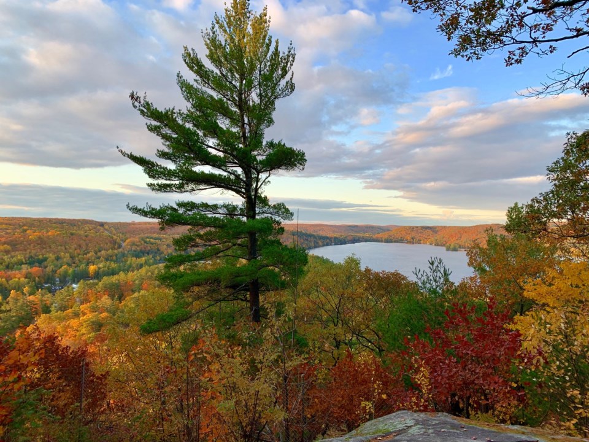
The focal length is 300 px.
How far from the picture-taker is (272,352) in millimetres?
5234

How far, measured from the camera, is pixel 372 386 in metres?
6.78

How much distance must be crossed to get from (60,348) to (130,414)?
318 inches

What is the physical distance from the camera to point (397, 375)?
7.50 meters

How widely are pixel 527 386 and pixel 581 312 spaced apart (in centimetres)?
178

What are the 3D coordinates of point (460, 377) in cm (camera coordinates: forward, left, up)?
(546, -302, -285)

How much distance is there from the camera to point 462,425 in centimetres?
335

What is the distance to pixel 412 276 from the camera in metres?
55.7

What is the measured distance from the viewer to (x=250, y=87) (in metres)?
12.2

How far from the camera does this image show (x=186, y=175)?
11414 millimetres

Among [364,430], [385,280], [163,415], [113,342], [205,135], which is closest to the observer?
[364,430]

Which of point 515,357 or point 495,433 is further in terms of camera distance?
point 515,357

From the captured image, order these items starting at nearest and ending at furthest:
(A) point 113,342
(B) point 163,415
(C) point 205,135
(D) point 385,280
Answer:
(B) point 163,415, (C) point 205,135, (A) point 113,342, (D) point 385,280

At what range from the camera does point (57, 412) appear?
9.42m

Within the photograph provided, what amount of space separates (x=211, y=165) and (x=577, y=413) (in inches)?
468

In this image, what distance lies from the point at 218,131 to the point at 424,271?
9.56m

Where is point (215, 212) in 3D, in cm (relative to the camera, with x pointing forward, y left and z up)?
(1255, 330, 35)

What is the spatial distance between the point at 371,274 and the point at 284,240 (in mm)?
7261

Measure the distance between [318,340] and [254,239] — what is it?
523 centimetres

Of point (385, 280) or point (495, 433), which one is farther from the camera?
point (385, 280)

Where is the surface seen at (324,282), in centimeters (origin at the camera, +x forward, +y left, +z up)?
(2011, -199, -413)

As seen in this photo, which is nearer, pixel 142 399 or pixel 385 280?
pixel 142 399

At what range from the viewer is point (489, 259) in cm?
1856
